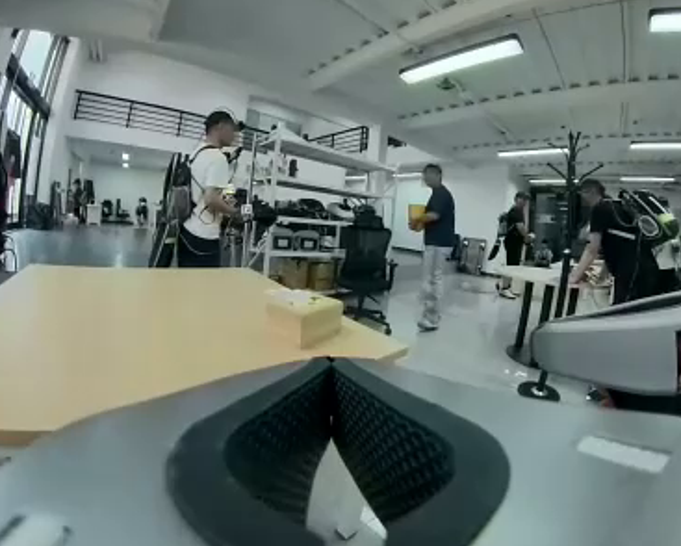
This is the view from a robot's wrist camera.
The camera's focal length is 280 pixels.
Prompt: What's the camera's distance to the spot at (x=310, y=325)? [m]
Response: about 0.64 meters

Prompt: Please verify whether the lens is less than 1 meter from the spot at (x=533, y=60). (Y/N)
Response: N

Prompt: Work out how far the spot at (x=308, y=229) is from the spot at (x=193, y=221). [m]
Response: about 1.87 meters

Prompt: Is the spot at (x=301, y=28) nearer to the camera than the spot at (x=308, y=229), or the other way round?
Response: the spot at (x=301, y=28)

